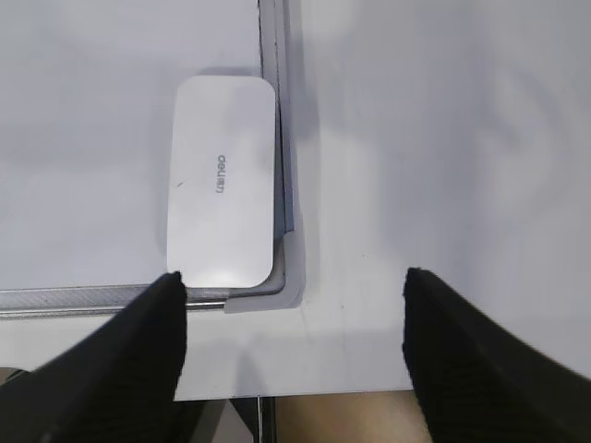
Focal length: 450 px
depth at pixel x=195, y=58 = 11.6 in.
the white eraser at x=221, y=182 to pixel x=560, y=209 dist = 8.5 in.
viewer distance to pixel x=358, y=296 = 11.0 in.
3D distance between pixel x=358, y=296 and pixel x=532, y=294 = 4.3 in.
